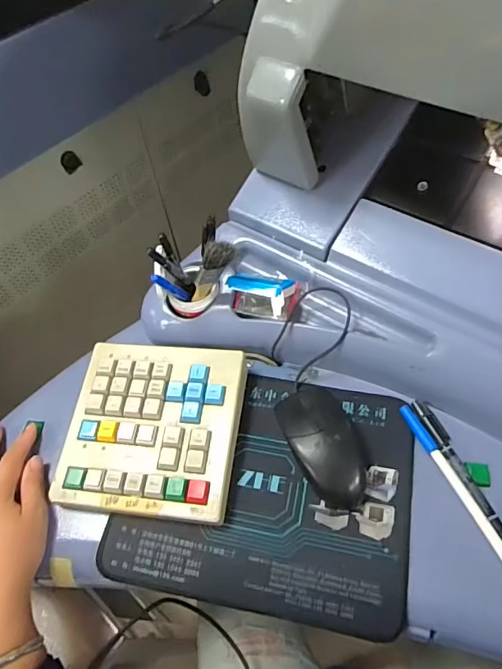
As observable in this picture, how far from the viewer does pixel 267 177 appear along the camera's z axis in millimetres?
510

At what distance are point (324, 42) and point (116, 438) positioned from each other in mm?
370

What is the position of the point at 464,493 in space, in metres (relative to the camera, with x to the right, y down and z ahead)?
(0.182, 0.136, 0.395)

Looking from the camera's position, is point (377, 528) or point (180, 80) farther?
point (180, 80)

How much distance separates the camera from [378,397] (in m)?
0.453

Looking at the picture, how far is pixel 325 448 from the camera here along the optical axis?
1.307 feet

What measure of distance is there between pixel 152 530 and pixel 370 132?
0.434 metres

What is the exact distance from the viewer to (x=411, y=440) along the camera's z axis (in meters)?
0.428

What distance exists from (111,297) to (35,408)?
1.917 feet

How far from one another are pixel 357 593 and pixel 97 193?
0.830 m

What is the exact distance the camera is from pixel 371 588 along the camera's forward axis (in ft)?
1.204

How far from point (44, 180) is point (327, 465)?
2.358 feet

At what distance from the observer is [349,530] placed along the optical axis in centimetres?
39.0

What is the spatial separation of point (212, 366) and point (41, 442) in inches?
7.47

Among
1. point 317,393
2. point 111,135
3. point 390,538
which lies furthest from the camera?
point 111,135

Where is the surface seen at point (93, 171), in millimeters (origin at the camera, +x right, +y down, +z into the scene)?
(-303, -313, 890)

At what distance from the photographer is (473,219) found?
1.634ft

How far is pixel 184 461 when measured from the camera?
0.411 m

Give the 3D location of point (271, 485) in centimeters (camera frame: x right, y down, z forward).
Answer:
(1.8, 13.7, 41.8)

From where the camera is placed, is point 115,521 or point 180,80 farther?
point 180,80

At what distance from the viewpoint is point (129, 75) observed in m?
0.844

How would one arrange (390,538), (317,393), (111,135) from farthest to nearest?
(111,135), (317,393), (390,538)
